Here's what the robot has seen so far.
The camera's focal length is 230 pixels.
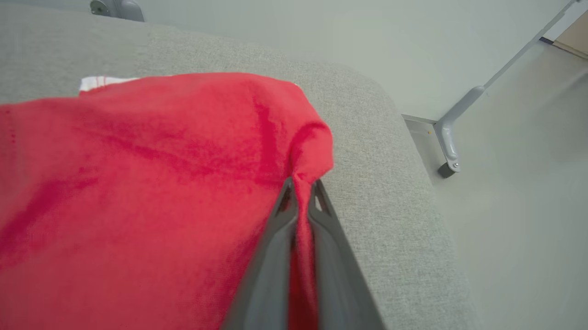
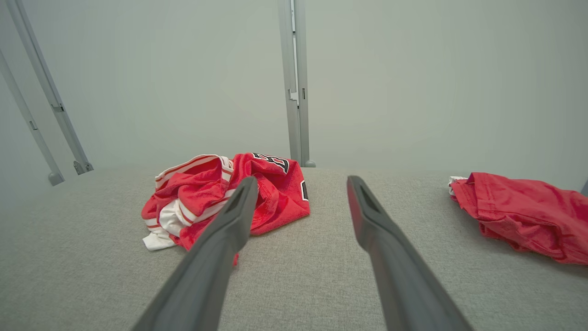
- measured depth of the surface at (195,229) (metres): 0.28
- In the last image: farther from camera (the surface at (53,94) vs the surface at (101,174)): surface at (53,94)
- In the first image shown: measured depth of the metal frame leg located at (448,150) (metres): 0.75
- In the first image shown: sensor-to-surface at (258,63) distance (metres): 0.24
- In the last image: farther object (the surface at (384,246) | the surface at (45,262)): surface at (45,262)
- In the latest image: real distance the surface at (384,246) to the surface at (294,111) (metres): 0.73
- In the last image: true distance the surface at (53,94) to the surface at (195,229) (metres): 1.13
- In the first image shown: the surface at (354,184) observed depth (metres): 0.18
